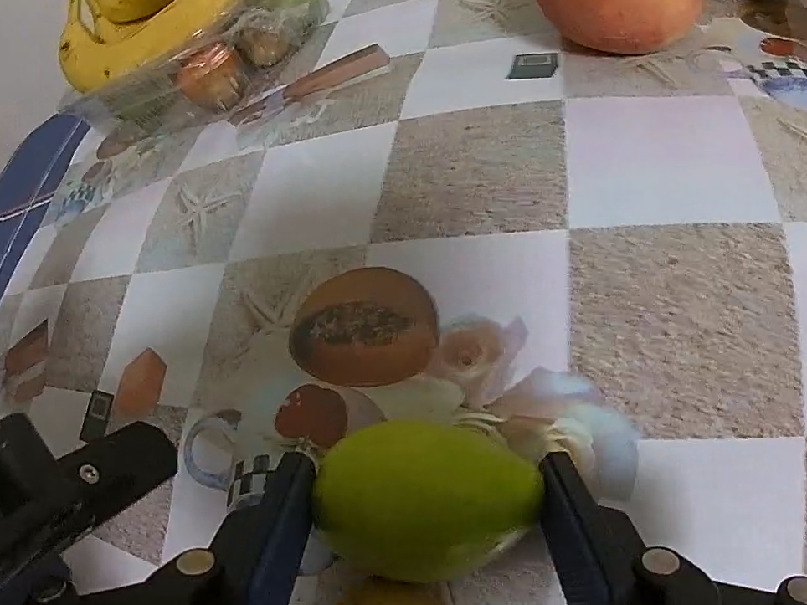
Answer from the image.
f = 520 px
- gripper opening for the green fruit located at (412, 499): 1.9 inches
